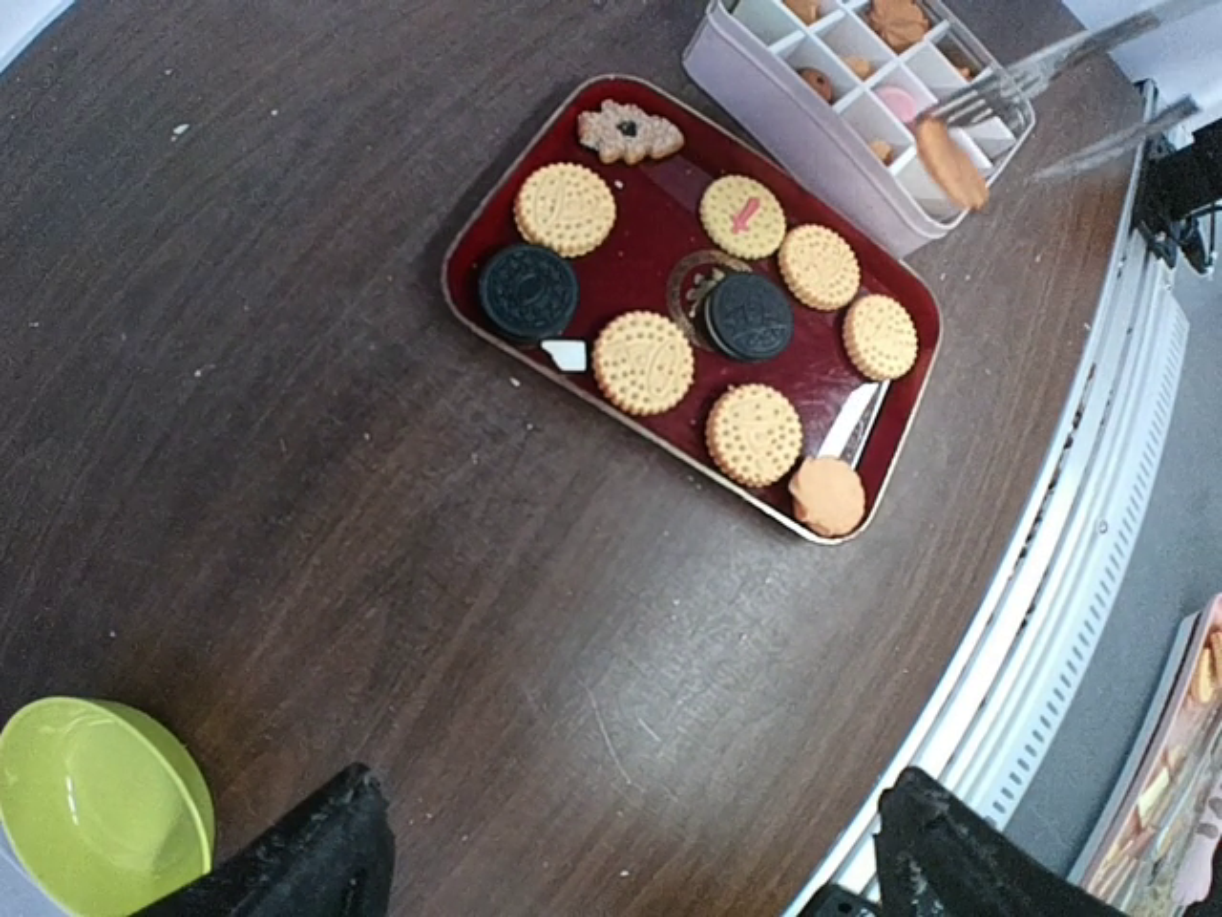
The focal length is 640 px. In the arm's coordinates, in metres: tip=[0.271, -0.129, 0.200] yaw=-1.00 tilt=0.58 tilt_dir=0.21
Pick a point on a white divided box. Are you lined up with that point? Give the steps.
White divided box: pixel (749, 48)
Spot straight below the gripper: (535, 642)
Offset right in the picture: about 0.093 m
Offset up in the picture: about 0.296 m
Picture right, in the arm's axes = (cos(yaw), sin(yaw)) = (cos(-1.00), sin(-1.00)) = (0.540, -0.841)
Picture up, in the arm's axes = (-sin(yaw), cos(yaw)) = (0.841, 0.540)
Move = offset right * picture right + offset up * picture up = 0.093 * (0.540, -0.841) + 0.296 * (0.841, 0.540) = (0.299, 0.082) m
Target = tip + move = (0.271, -0.129) + (0.299, 0.082) = (0.570, -0.047) m
Length of the move = sqrt(0.299^2 + 0.082^2) = 0.310 m
Lined up (within 0.02 m)? 0.310 >= 0.02, so no
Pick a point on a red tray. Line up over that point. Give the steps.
Red tray: pixel (638, 268)
Spot straight below the gripper: (535, 642)
Offset right in the picture: about 0.046 m
Offset up in the picture: about 0.179 m
Picture right, in the arm's axes = (cos(yaw), sin(yaw)) = (cos(-1.00), sin(-1.00)) = (0.540, -0.841)
Picture up, in the arm's axes = (-sin(yaw), cos(yaw)) = (0.841, 0.540)
Move = offset right * picture right + offset up * picture up = 0.046 * (0.540, -0.841) + 0.179 * (0.841, 0.540) = (0.175, 0.058) m
Target = tip + move = (0.271, -0.129) + (0.175, 0.058) = (0.446, -0.071) m
Length of the move = sqrt(0.175^2 + 0.058^2) = 0.184 m
Lined up before the move (within 0.02 m)? 0.184 >= 0.02, so no
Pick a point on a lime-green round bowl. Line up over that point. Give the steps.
Lime-green round bowl: pixel (134, 810)
Spot straight below the gripper: (535, 642)
Offset right in the picture: about -0.198 m
Offset up in the picture: about -0.092 m
Picture right, in the arm's axes = (cos(yaw), sin(yaw)) = (cos(-1.00), sin(-1.00)) = (0.540, -0.841)
Picture up, in the arm's axes = (-sin(yaw), cos(yaw)) = (0.841, 0.540)
Move = offset right * picture right + offset up * picture up = -0.198 * (0.540, -0.841) + (-0.092) * (0.841, 0.540) = (-0.184, 0.117) m
Target = tip + move = (0.271, -0.129) + (-0.184, 0.117) = (0.087, -0.012) m
Length of the move = sqrt((-0.184)^2 + 0.117^2) = 0.218 m
Lined up before the move (within 0.02 m)? 0.218 >= 0.02, so no
